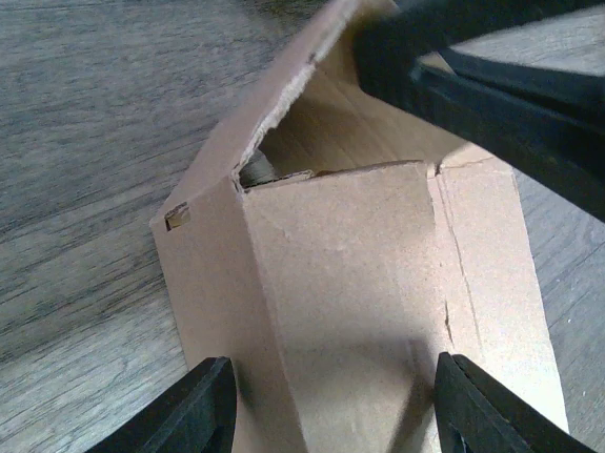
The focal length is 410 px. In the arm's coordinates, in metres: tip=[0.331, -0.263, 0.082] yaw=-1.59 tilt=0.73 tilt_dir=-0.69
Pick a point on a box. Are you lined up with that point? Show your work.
Box: at (331, 276)
Where the gripper would land if lowered straight down: (335, 380)
Offset right in the image ≈ -0.010 m
Offset up in the image ≈ 0.024 m
Image right, in the arm's axes = (cos(yaw), sin(yaw)) = (cos(-1.59), sin(-1.59)) = (-0.019, -1.000)
Image up, in the arm's axes = (-sin(yaw), cos(yaw)) = (1.000, -0.019)
Move = offset right · image right + offset up · image up = -0.010 · (-0.019, -1.000) + 0.024 · (1.000, -0.019) = (0.024, 0.010) m
Goal = tip + move = (0.331, -0.263) + (0.024, 0.010) = (0.355, -0.253) m
Length of the move = √(0.024² + 0.010²) = 0.026 m
Lined up (within 0.02 m)? 0.026 ≥ 0.02, so no
